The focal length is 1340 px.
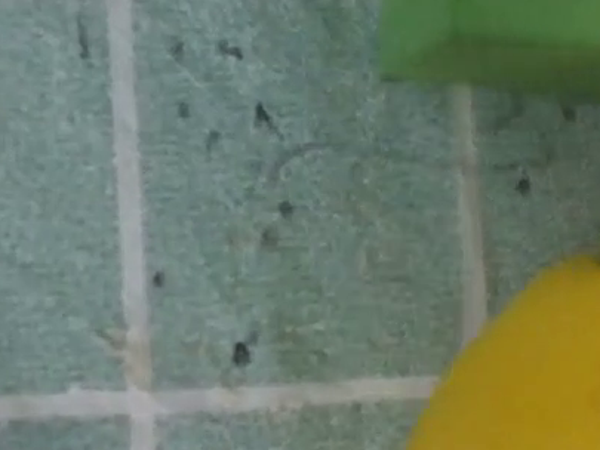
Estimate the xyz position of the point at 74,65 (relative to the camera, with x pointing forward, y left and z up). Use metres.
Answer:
(0.155, 0.026, 0.018)

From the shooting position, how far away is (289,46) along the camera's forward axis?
0.16 meters

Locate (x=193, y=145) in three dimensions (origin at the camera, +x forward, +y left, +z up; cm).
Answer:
(15.7, 1.2, 0.9)

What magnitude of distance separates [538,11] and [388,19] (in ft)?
0.10

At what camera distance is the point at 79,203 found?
15.4cm

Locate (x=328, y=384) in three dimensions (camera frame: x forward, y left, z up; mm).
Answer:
(157, -3, -19)

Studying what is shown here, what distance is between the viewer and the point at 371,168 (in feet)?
0.53

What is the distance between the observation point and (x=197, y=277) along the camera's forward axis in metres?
0.15

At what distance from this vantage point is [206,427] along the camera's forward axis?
15.4 centimetres

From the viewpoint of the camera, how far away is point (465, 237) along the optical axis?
16.2 centimetres

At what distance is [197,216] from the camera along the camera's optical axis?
0.513 ft

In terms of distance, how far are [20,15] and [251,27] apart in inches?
1.06

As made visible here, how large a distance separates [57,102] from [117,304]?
0.079 ft

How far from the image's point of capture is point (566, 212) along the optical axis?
0.17 metres

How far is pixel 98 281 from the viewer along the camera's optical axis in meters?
0.15

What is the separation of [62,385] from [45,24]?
0.137ft
